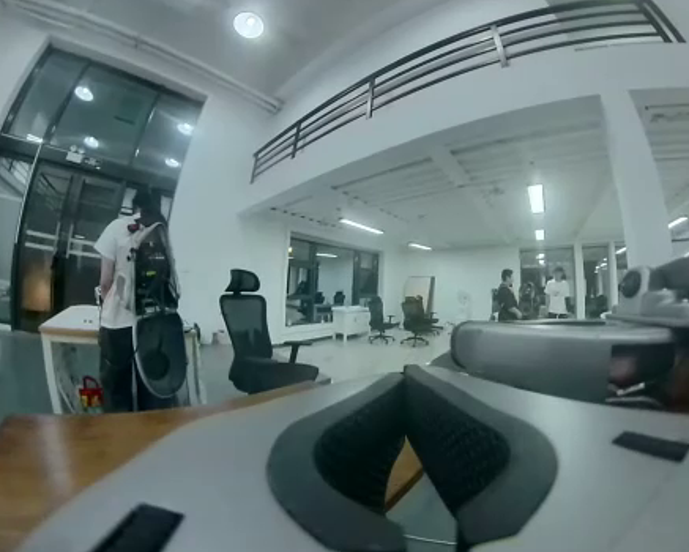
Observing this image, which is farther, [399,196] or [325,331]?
[325,331]

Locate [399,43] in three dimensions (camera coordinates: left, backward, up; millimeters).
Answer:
(-519, -2074, 2849)

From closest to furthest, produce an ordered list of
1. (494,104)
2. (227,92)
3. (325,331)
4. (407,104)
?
(494,104) → (407,104) → (227,92) → (325,331)

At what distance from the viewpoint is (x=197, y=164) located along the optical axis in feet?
11.817

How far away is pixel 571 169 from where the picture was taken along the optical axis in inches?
71.61

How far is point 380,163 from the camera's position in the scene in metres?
2.124

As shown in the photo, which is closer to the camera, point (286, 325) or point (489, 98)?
point (489, 98)

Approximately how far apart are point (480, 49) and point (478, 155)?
1.076 m

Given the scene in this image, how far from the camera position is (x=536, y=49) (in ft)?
3.204

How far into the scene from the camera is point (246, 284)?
6.075ft

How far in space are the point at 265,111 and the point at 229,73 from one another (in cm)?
104.5

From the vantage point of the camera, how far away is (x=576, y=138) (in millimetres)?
1334

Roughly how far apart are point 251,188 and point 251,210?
416mm

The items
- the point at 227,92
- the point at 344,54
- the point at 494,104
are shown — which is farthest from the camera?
the point at 227,92

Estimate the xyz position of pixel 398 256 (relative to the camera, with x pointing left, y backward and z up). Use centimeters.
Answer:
(-134.7, -588.1, 49.7)

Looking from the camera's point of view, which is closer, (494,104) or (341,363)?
(494,104)

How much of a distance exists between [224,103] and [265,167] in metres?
1.626

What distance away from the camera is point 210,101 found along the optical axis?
3.516 m

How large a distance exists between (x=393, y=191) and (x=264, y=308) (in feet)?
7.992

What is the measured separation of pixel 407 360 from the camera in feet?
13.105

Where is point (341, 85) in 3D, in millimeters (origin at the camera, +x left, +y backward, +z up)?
(161, -2707, 2582)

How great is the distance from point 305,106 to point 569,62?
3570mm

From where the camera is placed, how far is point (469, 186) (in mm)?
2529
